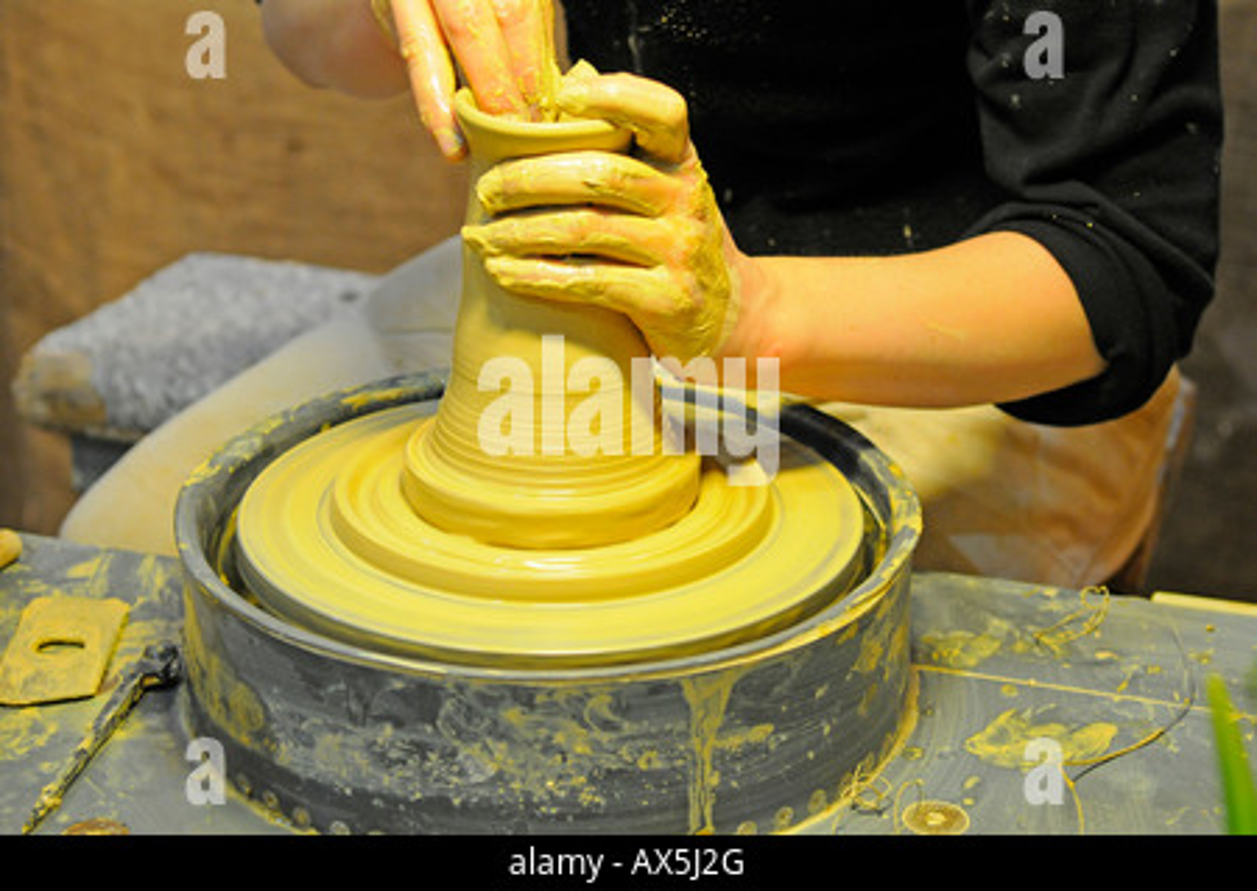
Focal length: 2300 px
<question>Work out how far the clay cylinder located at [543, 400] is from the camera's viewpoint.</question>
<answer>Approximately 109.7 centimeters.</answer>
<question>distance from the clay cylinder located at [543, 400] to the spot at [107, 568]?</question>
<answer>Approximately 31.9 centimeters.</answer>
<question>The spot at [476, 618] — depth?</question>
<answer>Approximately 105.9 centimeters.</answer>
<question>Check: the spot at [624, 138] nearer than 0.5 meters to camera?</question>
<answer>No.</answer>
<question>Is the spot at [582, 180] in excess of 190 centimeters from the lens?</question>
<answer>No.</answer>
